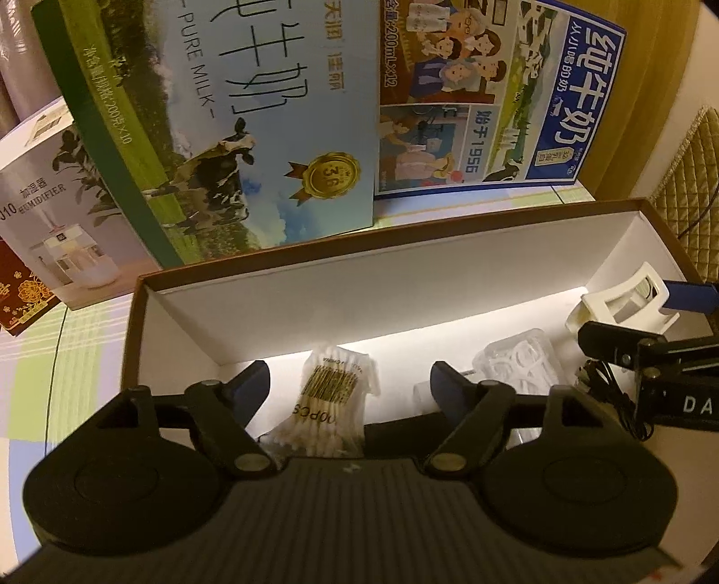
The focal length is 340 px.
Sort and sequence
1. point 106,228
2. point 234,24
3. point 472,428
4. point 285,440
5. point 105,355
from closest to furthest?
point 472,428 < point 234,24 < point 285,440 < point 106,228 < point 105,355

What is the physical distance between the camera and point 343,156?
240 millimetres

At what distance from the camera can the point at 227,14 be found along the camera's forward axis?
12.8 centimetres

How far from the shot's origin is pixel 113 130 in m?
0.16

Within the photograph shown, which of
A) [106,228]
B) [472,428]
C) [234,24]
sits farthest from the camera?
[106,228]

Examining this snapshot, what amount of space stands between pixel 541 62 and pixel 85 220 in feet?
1.36

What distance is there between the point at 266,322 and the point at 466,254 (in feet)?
0.41

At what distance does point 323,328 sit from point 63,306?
0.31 metres

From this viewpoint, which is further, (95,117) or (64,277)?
(64,277)

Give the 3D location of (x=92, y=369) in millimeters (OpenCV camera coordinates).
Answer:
(-239, 78, 236)

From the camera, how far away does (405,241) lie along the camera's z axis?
164mm

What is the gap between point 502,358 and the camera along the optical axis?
0.21 m

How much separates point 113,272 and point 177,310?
0.15 m

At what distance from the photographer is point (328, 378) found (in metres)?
0.20

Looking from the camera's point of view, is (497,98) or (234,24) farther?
(497,98)

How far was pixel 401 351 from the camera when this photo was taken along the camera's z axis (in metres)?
0.24

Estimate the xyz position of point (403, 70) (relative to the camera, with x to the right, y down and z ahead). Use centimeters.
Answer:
(4.2, -17.1, 22.5)

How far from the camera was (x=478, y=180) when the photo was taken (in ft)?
1.10

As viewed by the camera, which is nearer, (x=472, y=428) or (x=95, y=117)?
(x=472, y=428)

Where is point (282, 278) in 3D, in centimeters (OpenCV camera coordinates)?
(-3.4, -0.4, 16.8)

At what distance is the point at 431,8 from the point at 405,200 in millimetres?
196

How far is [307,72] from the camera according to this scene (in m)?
0.18

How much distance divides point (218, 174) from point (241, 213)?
44 millimetres
